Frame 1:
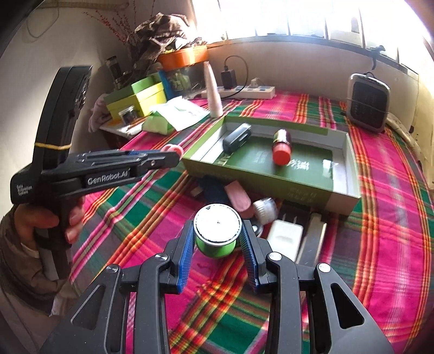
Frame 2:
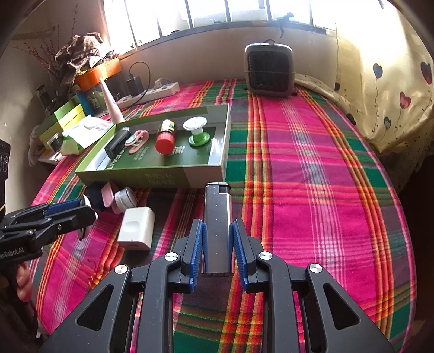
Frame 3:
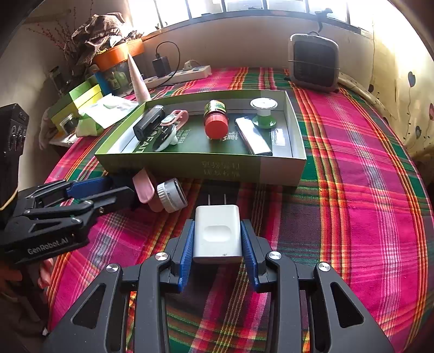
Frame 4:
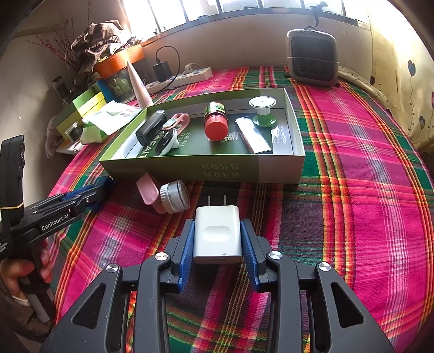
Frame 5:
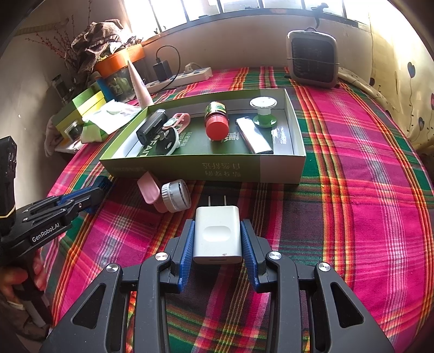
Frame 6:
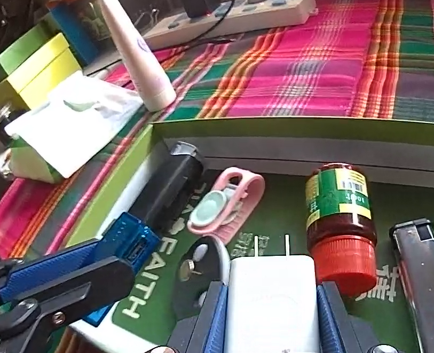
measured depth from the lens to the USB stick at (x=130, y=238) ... 14.2 centimeters
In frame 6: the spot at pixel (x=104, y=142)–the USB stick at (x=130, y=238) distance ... 19.6 centimeters
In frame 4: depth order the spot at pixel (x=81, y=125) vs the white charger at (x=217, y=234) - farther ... The spot at pixel (x=81, y=125)
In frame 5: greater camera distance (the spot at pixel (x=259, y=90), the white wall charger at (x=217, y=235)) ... The spot at pixel (x=259, y=90)
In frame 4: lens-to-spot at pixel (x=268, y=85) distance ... 29.7 centimeters
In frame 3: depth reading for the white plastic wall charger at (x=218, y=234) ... 10.6 centimeters
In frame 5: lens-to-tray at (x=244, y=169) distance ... 14.1 centimeters
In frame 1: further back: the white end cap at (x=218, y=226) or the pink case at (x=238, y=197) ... The pink case
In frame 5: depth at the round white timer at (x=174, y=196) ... 13.4 centimeters
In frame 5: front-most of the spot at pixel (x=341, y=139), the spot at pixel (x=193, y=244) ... The spot at pixel (x=193, y=244)
